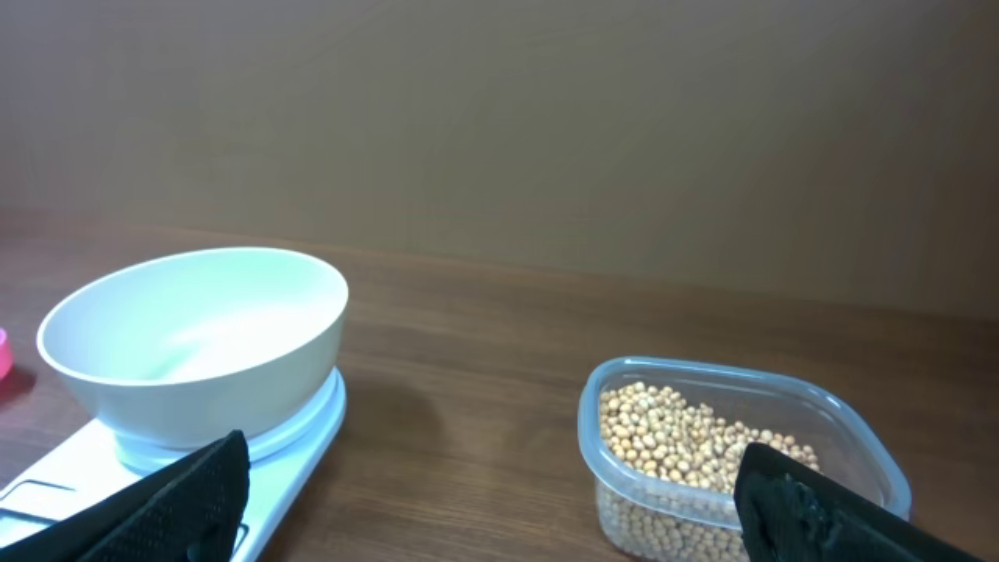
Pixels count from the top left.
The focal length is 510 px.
Q: Is the gap between the gripper fingertips and the white bowl at 189,345 larger than 700 mm, measured in a straight line? Yes or no?
A: No.
Q: Quick question: if the gripper goes left, does it move away from the scale at 99,461? Yes or no?
A: No.
Q: With the scale at 99,461 as the fixed target, is the white bowl at 189,345 moved down or up in the image?
A: Down.
Q: Is a 70 mm forward movement of the gripper going to undershoot the scale at 99,461 with the fingertips? Yes or no?
A: Yes.
